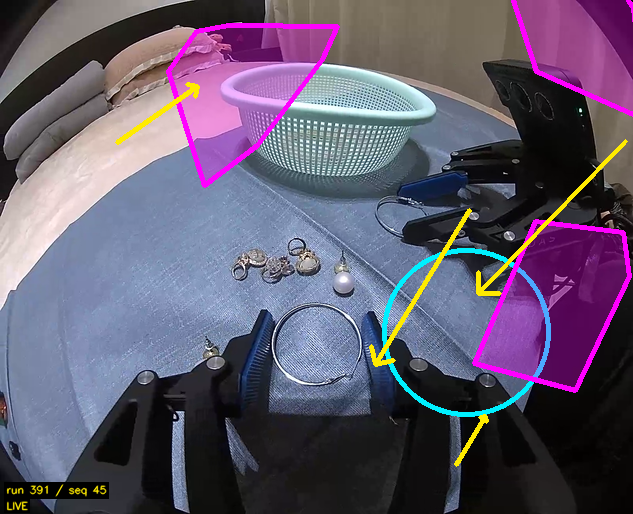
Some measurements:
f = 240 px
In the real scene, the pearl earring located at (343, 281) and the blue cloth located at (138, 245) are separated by 16 cm, point to point.
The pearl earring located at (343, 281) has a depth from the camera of 13 cm.
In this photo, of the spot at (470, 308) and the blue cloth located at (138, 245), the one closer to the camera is the spot at (470, 308).
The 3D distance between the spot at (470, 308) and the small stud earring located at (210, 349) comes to 16 cm.
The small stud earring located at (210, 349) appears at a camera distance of 11 cm.
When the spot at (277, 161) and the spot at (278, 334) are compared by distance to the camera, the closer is the spot at (278, 334).
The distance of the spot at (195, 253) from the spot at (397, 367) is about 14 cm.
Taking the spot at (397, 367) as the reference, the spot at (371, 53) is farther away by 87 cm.
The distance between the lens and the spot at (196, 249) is 15 cm.
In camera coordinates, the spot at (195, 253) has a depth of 15 cm.
